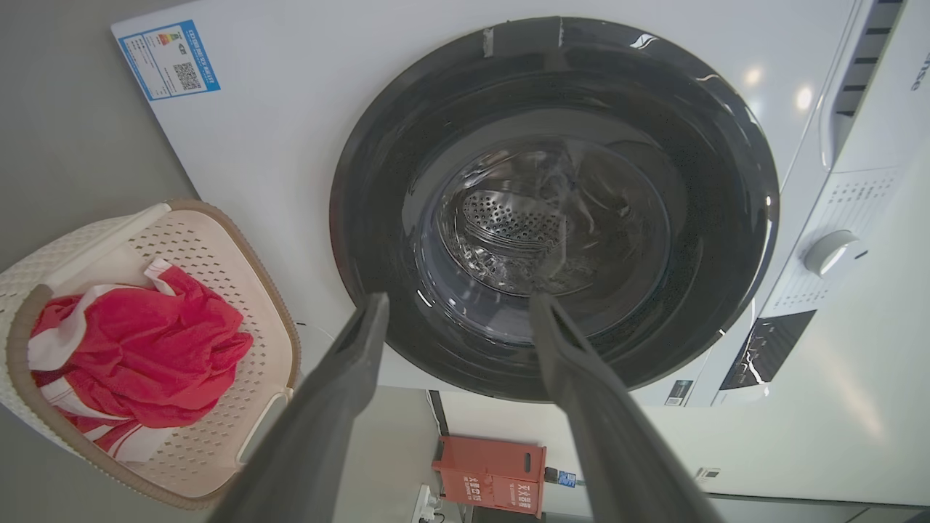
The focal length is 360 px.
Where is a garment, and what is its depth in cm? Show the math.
Location: (136, 349)
Edges: (71, 296), (207, 412)
Size in pixels = sqrt((207 - 71)**2 + (412 - 296)**2) = 179 px
Real size ~ 18.7 cm
Depth = focal length * real size / size in pixels = 360 * 18.7 / 179 = 37.6 cm
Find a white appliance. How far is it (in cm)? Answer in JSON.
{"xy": [259, 106], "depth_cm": 38.9}
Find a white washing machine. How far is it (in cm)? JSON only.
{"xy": [295, 104], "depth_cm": 38.0}
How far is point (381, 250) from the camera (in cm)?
45.3
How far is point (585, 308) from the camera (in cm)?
49.8
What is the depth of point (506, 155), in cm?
38.8
